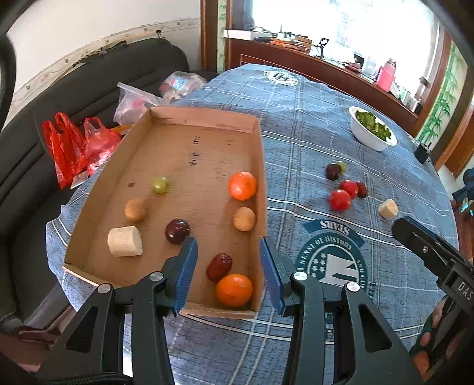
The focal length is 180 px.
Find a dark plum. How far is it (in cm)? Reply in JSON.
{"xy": [177, 231], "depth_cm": 18.3}
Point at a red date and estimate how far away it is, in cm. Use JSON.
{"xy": [219, 266], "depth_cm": 17.0}
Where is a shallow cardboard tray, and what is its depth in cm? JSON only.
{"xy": [201, 114], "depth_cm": 30.8}
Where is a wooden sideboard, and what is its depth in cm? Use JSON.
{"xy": [326, 70], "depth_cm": 64.2}
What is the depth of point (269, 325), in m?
0.151
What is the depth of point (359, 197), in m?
0.255
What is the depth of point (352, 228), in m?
0.222
